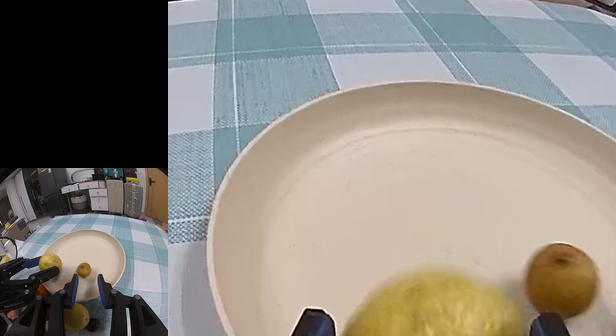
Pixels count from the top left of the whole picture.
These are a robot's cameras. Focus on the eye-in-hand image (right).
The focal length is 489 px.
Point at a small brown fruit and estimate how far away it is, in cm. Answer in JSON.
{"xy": [561, 280], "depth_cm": 17.4}
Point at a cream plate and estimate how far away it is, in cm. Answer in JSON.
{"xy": [446, 143], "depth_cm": 27.6}
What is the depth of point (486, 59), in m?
0.40
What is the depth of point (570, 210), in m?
0.26
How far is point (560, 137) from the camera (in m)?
0.28
